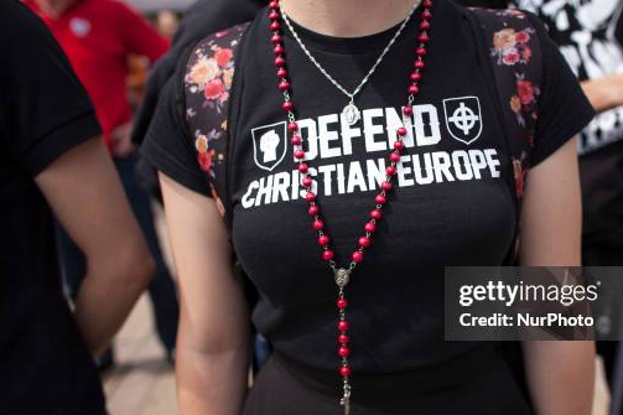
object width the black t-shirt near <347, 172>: 37.8 cm
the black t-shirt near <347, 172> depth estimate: 96.4 cm
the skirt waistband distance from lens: 99.5 cm
